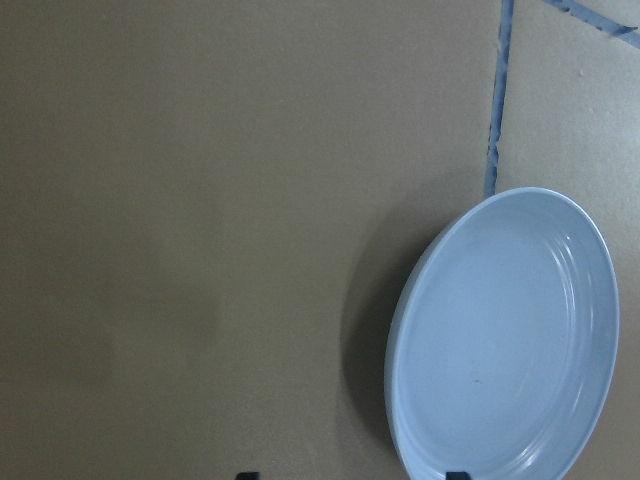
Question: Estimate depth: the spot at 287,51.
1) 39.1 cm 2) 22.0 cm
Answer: 2

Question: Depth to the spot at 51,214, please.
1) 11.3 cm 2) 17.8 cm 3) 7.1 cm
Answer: 2

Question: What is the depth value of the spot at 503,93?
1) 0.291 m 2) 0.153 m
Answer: 1

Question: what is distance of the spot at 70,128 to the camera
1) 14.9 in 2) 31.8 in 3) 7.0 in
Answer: 3

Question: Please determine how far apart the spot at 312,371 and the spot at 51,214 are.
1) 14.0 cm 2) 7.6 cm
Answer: 1

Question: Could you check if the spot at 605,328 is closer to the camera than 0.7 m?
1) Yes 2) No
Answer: 1

